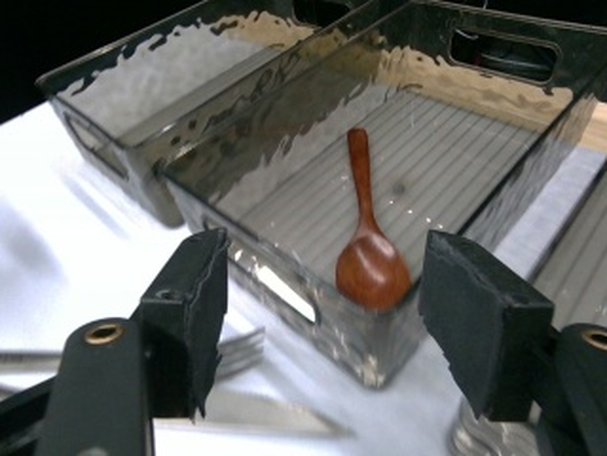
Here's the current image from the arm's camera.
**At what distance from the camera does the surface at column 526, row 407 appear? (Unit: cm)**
7.5 cm.

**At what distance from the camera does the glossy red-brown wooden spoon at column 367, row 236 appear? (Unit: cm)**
25.2 cm.

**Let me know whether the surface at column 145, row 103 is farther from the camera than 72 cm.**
No.

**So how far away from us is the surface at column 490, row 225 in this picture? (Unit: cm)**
20.9 cm.

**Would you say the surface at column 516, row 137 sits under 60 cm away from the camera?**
Yes.

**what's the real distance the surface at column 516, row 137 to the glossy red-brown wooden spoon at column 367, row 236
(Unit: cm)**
16.1 cm.

